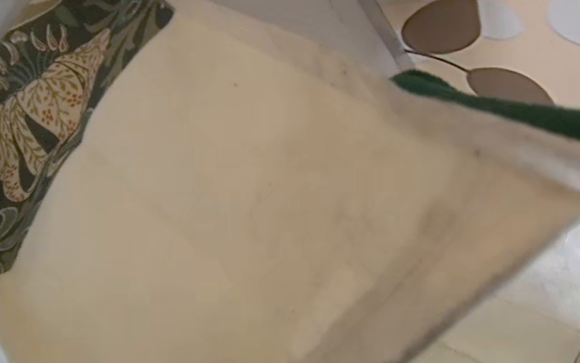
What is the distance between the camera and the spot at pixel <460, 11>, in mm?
I'd say 442 millimetres.

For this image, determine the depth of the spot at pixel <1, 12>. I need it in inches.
It's 9.0 inches away.

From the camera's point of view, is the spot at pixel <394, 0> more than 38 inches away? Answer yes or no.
no

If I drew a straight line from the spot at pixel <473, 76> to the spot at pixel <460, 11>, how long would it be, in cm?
Straight line: 9.5 centimetres.

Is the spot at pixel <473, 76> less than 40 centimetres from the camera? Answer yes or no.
no

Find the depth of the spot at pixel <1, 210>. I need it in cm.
Estimated at 18.8 centimetres.

